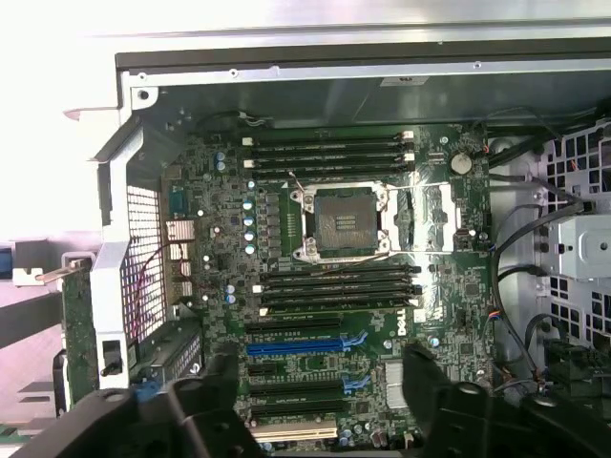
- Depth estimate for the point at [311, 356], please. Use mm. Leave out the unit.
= 364
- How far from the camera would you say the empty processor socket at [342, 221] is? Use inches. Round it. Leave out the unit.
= 14
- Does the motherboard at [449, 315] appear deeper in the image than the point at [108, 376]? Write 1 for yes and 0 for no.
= 1
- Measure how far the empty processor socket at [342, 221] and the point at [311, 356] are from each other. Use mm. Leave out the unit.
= 134
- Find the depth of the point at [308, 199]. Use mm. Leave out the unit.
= 357
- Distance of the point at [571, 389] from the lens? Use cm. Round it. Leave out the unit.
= 30
